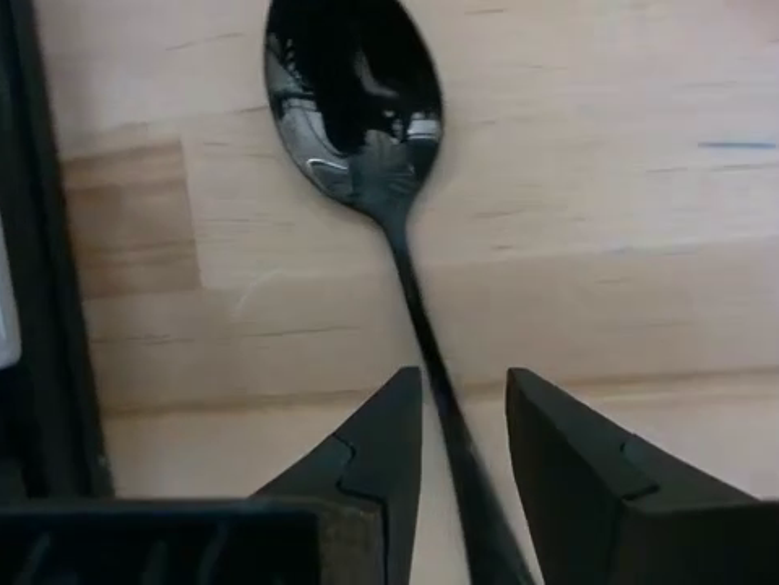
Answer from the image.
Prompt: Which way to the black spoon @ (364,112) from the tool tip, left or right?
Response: left

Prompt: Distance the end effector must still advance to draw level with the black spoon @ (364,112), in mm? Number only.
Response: 32

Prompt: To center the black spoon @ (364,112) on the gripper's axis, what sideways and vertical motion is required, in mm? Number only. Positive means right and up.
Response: (-22, 54)

